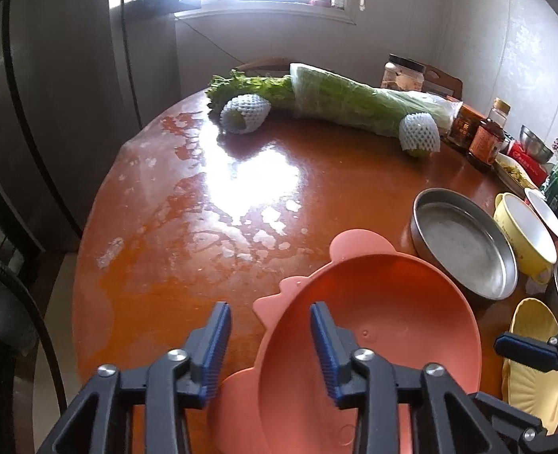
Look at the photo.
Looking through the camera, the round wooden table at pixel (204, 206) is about 20.8cm away.
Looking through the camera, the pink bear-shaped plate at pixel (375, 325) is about 13.8cm away.
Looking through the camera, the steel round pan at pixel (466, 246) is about 19.9cm away.
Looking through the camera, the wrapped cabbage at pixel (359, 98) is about 30.1cm away.
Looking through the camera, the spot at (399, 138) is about 30.9cm away.
